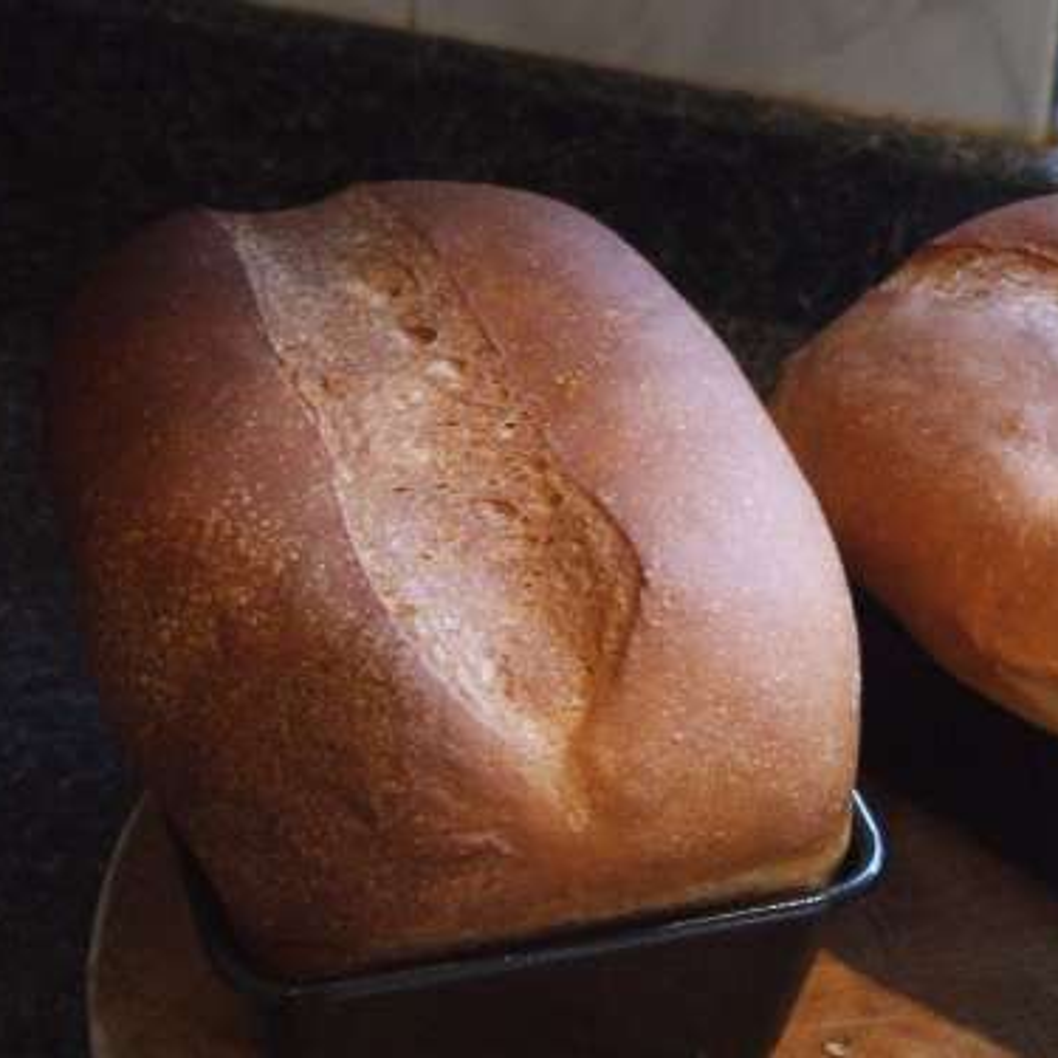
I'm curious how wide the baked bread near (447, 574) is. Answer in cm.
13.0

